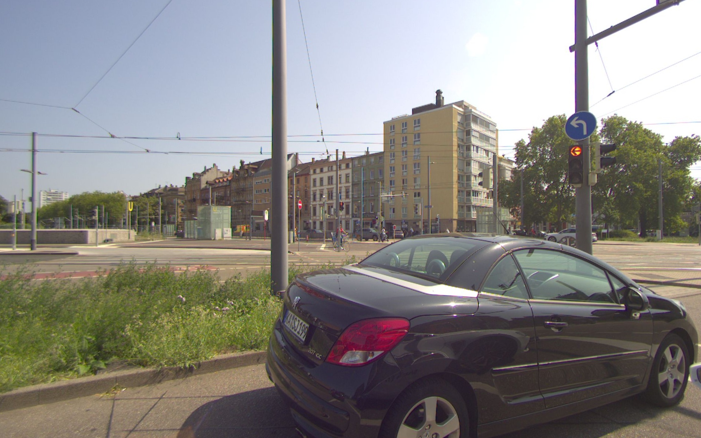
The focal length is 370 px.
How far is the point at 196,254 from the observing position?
19178 mm

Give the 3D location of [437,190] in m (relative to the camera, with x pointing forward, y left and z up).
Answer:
(66.61, -15.86, 5.06)

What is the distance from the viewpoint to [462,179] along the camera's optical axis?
68154mm

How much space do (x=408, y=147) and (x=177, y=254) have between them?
57857 millimetres

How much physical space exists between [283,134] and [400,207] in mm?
67238

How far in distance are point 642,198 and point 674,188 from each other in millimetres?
4659

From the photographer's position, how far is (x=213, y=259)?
1623cm

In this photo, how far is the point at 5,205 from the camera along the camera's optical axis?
24.3m

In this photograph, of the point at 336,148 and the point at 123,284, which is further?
the point at 336,148

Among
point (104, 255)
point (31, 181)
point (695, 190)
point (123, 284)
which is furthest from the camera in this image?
point (695, 190)

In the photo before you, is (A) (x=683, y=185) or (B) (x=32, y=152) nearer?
(B) (x=32, y=152)

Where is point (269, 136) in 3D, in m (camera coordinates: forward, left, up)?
(6.01, 1.32, 1.30)

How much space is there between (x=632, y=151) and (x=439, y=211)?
100 feet

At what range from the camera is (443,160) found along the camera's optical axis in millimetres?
65936

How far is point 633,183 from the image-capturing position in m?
54.2

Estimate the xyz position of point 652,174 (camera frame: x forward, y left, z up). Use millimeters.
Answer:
(55995, -46513, 6616)

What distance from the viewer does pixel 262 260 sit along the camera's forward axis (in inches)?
282

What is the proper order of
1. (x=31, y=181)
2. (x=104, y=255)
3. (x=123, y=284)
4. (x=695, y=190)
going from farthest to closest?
(x=695, y=190)
(x=31, y=181)
(x=104, y=255)
(x=123, y=284)

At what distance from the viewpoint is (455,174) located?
66.0 meters

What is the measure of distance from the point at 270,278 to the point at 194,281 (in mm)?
1374

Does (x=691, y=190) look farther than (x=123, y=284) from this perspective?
Yes

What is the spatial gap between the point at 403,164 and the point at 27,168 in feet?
194

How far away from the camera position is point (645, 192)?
6039 centimetres
